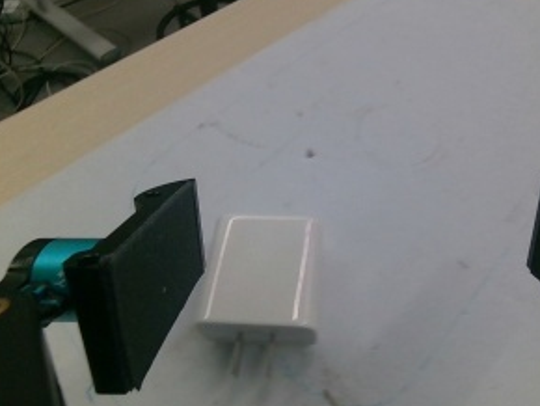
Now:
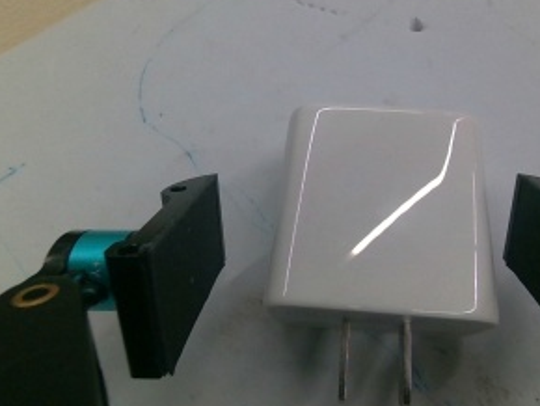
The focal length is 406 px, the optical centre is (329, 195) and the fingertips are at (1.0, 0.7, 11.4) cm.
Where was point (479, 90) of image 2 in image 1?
[345, 195]
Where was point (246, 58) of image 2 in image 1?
[200, 179]
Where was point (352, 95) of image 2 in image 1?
[265, 202]
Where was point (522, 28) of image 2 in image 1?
[375, 153]
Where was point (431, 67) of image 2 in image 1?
[315, 182]
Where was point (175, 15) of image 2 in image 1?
[156, 151]
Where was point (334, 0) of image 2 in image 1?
[258, 139]
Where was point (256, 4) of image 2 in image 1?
[208, 142]
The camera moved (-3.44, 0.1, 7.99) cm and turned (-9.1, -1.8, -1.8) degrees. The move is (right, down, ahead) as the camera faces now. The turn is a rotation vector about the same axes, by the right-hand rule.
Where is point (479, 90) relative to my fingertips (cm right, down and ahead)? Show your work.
In image 1: (345, 195)
Lens distortion: small
With the camera's turn undone = (345, 195) rotated by (9.1, 1.8, 1.8) degrees = (359, 131)
Disparity in x = 359 - 479 = -120 px
Pixels from centre = 359 - 329 = 30 px
Depth = (focal length · move right - pixels from centre · move ahead) / disparity = (406 · (-3.44) - 30 · 7.99) / (-120) = (-1396.64 - 239.7) / (-120) = -1636.34 / (-120) = 13.6 cm
Right of the camera = (x - centre x) · depth / focal length = (479 - 329) · 13.6 / 406 = 5.0 cm
Down from the camera = (y - centre y) · depth / focal length = (90 - 195) · 13.6 / 406 = -3.5 cm
From the fingertips = (right, down, depth) - fingertips = (5.0, -3.5, 13.6) - (1.0, 0.7, 11.4) = (4.0, -4.2, 2.2) cm
Between the fingers? no
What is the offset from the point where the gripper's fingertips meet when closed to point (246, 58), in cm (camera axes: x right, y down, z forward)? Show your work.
In image 1: (200, 179)
Lens distortion: small
With the camera's turn undone = (200, 179) rotated by (9.1, 1.8, 1.8) degrees = (213, 110)
Disparity in y = 110 - 58 = 52 px
Pixels from centre = 110 - 195 = -85 px
Depth = (focal length · move down - pixels from centre · move ahead) / disparity = (406 · 0.1 - (-85) · 7.99) / 52 = (40.6 - (-679.15)) / 52 = 719.75 / 52 = 13.8 cm
Right of the camera = (x - centre x) · depth / focal length = (246 - 329) · 13.8 / 406 = -2.8 cm
Down from the camera = (y - centre y) · depth / focal length = (58 - 195) · 13.8 / 406 = -4.7 cm
From the fingertips = (right, down, depth) - fingertips = (-2.8, -4.7, 13.8) - (1.0, 0.7, 11.4) = (-3.8, -5.4, 2.4) cm
Between the fingers? no
